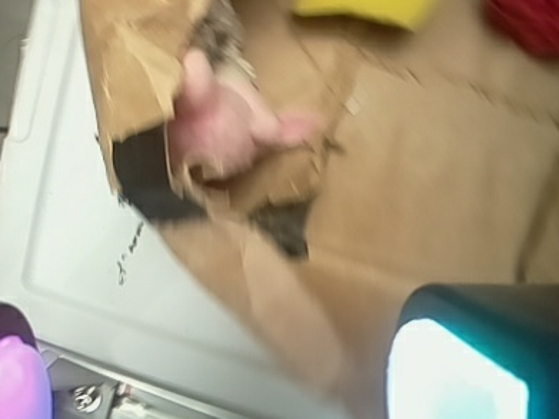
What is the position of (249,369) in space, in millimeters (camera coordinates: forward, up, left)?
(256, -85, 15)

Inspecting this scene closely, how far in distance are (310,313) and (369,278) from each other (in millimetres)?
125

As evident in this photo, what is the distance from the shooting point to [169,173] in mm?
117

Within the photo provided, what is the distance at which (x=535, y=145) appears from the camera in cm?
23.6

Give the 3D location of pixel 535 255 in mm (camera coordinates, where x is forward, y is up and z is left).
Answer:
(238, -22, -121)

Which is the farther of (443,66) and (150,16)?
(443,66)

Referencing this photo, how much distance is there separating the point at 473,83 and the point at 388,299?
112 mm

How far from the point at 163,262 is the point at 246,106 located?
0.356ft

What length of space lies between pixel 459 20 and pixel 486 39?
16mm

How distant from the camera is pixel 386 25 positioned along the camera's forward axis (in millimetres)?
233

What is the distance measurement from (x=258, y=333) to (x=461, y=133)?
159 millimetres

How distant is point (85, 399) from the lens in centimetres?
25.4

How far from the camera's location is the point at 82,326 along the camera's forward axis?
0.255 m

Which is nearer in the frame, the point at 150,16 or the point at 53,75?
the point at 150,16

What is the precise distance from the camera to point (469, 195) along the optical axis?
23.9cm

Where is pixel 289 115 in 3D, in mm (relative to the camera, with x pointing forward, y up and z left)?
(229, 45, -6)

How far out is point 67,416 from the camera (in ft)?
0.827

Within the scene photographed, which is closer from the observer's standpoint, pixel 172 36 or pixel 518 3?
pixel 172 36

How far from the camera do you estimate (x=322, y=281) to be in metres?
0.245

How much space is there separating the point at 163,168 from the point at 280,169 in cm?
11.7

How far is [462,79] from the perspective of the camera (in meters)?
0.235
